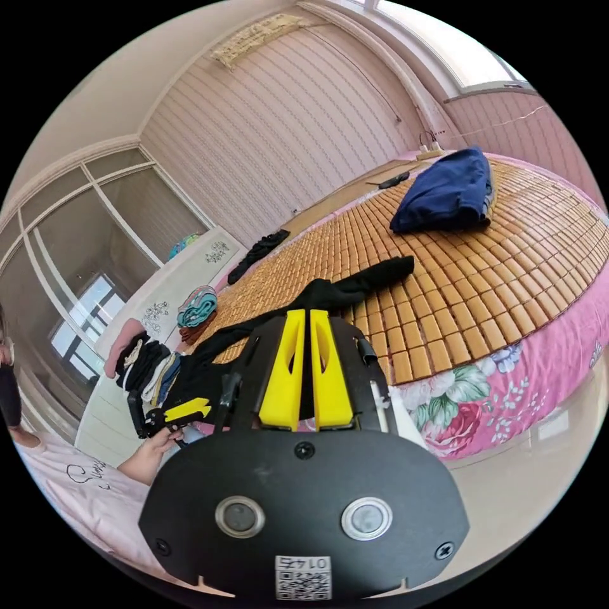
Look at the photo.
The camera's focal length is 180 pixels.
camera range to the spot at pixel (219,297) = 1254 mm.
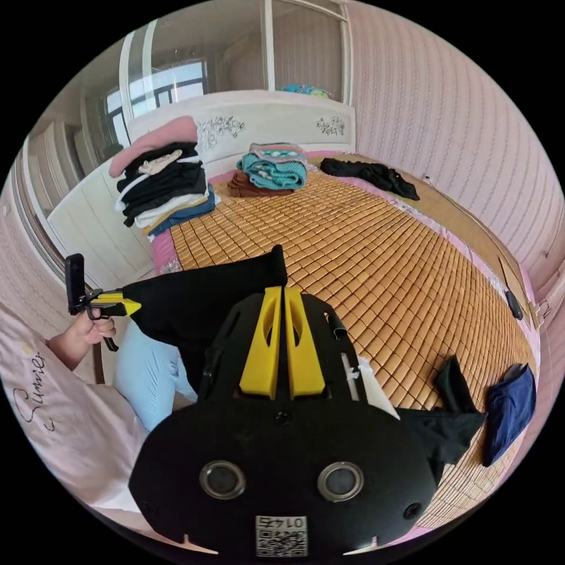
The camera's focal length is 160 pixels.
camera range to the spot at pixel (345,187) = 685 mm.
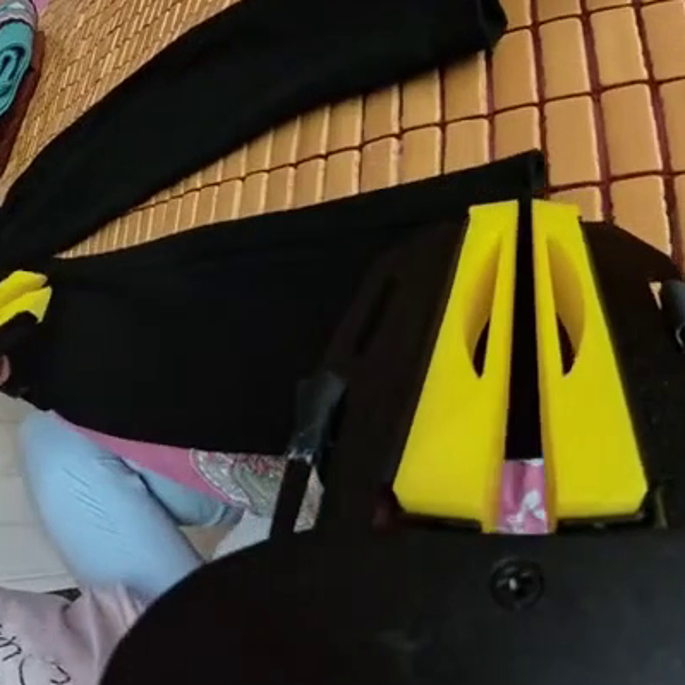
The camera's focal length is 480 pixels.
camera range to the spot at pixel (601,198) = 154 mm.
